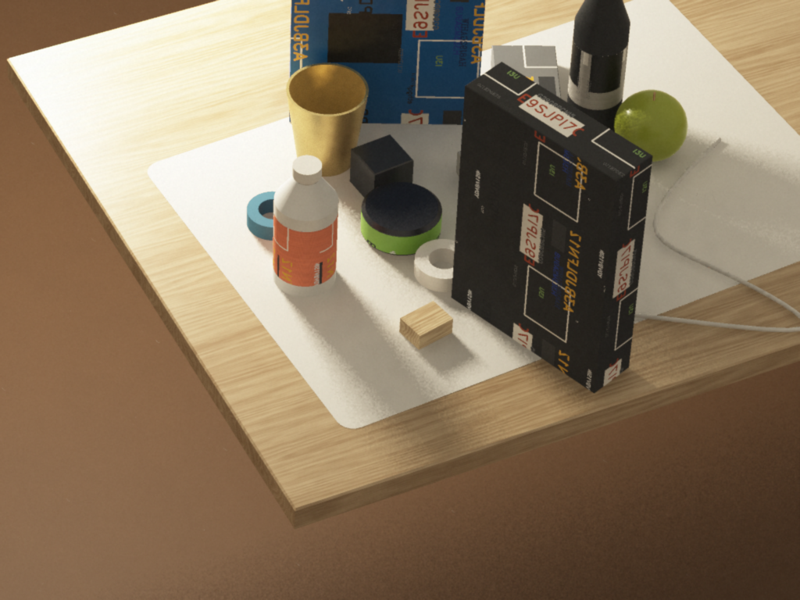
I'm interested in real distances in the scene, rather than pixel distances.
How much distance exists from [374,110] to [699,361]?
48.9 centimetres

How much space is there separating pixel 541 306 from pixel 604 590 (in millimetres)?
750

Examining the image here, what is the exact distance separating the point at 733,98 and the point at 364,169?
0.45 m

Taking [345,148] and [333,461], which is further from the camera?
[345,148]

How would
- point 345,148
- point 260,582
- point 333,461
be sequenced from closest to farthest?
point 333,461
point 345,148
point 260,582

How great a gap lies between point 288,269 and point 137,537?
0.72 metres

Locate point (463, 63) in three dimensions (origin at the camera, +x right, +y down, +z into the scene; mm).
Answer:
(68, -254, 3932)

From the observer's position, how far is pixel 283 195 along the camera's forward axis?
12.207 ft

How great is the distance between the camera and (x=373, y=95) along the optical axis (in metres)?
3.96

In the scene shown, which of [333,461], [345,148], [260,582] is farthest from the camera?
[260,582]

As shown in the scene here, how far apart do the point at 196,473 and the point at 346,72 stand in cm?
74.2

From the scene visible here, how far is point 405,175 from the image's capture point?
3.88 metres

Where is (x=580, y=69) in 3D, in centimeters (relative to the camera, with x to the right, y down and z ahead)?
(19.4, -24.8, 392.8)

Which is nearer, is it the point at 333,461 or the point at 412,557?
the point at 333,461

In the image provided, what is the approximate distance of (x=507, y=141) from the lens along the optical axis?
3.59 metres

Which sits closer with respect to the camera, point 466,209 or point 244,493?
point 466,209

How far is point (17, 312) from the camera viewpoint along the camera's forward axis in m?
4.66

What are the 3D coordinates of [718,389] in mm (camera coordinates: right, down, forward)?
(400, 112, 4602)

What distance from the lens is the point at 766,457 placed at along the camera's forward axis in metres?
4.52

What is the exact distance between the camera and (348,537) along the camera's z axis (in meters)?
4.39

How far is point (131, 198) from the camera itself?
3887 millimetres

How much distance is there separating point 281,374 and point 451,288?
0.21 meters

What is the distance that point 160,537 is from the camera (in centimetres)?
438.4
